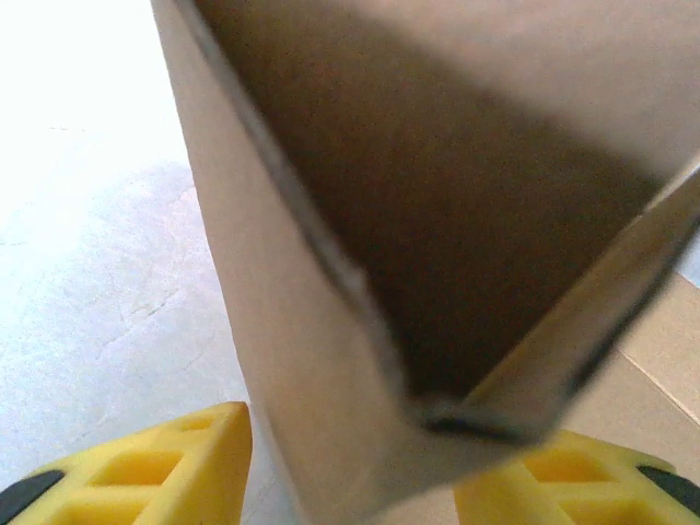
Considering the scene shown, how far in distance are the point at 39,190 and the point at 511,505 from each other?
221 mm

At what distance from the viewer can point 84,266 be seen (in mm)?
179

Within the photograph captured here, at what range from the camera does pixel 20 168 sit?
0.650 feet

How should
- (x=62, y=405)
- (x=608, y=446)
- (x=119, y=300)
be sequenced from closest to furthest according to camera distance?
(x=608, y=446) → (x=62, y=405) → (x=119, y=300)

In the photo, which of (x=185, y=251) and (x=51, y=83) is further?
(x=51, y=83)

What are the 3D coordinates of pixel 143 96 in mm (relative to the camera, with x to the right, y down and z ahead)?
(-110, -92, 234)

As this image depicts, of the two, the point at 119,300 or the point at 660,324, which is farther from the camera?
the point at 660,324

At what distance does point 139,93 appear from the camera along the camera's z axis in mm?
234

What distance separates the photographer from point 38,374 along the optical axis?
6.12 inches

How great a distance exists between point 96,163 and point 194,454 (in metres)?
0.186

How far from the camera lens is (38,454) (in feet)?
0.470

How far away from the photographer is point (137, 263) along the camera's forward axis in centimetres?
18.4

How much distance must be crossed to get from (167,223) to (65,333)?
0.201 feet

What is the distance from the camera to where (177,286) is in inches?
7.13

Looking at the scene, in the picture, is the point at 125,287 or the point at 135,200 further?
the point at 135,200

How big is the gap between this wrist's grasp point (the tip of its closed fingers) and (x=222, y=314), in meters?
0.100

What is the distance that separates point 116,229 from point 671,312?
0.268 m

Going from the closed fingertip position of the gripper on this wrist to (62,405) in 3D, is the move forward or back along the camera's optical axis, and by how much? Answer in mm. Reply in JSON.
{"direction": "forward", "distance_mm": 59}

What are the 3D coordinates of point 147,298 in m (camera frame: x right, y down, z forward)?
(-0.081, 0.014, 0.176)

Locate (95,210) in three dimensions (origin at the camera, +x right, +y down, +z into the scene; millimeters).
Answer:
(-112, -24, 193)

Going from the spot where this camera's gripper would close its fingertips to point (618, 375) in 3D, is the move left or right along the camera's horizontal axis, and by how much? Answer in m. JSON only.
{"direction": "right", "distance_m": 0.122}

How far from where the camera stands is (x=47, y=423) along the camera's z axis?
14.8 centimetres

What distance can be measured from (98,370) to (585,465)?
0.160 metres

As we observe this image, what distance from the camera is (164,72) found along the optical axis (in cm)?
24.6

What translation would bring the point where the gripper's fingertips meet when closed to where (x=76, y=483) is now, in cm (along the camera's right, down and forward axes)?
(-3.9, -0.4, -3.2)

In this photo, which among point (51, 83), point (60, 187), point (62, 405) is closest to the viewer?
point (62, 405)
